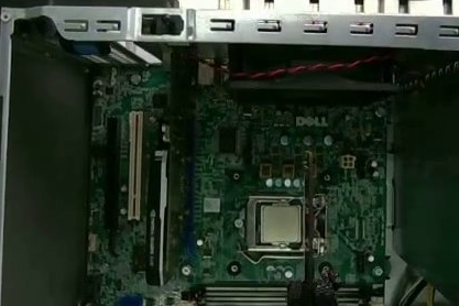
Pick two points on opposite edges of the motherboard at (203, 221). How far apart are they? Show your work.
Real size ≈ 24.4 cm
Opposite edges: (89, 220), (385, 224)
Apparent size = √((385 − 89)² + (224 − 220)²) = 296 px
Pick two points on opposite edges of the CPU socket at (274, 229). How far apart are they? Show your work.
Real size ≈ 4.6 cm
Opposite edges: (274, 196), (274, 252)
Apparent size = 252 − 196 = 56 px
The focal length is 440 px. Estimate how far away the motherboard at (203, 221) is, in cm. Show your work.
Distance from the camera = focal length × real size ÷ apparent size = 440 × 24.4 ÷ 296 = 36.3 cm
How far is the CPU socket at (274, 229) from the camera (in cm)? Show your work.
Distance from the camera = focal length × real size ÷ apparent size = 440 × 4.6 ÷ 56 = 36.1 cm
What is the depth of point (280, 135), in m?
0.363
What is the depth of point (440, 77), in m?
0.272
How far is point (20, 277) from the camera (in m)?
0.230
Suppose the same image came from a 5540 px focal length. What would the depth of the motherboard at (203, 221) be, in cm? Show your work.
Distance from the camera = focal length × real size ÷ apparent size = 5540 × 24.4 ÷ 296 = 456.7 cm
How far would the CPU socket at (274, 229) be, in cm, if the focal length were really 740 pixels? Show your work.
Distance from the camera = focal length × real size ÷ apparent size = 740 × 4.6 ÷ 56 = 60.8 cm
